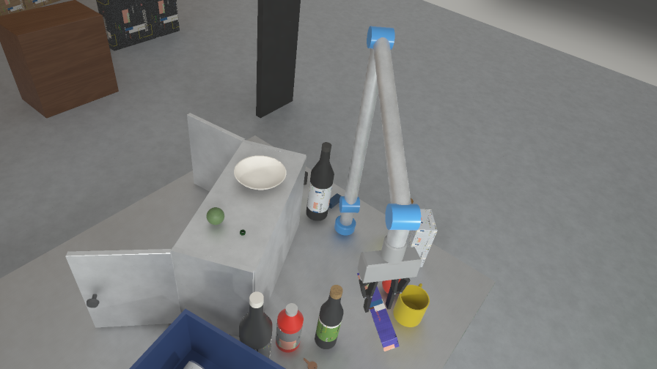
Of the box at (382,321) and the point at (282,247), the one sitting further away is the point at (282,247).
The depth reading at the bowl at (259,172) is 1.3m.
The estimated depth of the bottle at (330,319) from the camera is 1.1m.
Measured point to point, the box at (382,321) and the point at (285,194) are 0.4m apart.
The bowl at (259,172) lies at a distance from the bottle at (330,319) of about 0.4m.
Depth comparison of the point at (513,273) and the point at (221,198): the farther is the point at (513,273).
